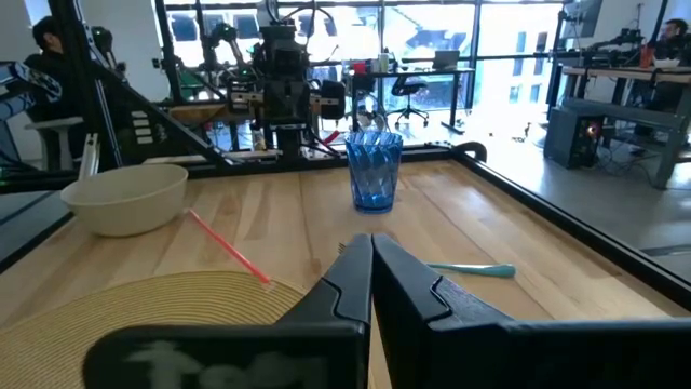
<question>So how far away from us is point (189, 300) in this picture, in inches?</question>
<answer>14.4</answer>
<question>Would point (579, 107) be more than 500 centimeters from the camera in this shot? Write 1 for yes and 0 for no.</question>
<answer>0</answer>
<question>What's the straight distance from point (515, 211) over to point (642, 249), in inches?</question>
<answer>80.4</answer>
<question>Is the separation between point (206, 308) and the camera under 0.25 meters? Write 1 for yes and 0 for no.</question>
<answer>0</answer>
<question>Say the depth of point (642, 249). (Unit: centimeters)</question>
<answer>197.1</answer>
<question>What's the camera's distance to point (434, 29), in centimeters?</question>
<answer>438.8</answer>
